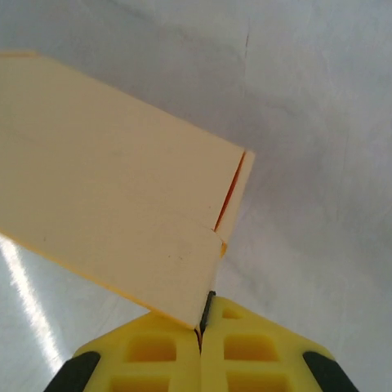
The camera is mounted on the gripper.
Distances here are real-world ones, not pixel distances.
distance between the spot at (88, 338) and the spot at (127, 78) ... 18.9 cm
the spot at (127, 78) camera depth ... 24.3 cm
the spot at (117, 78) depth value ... 24.4 cm
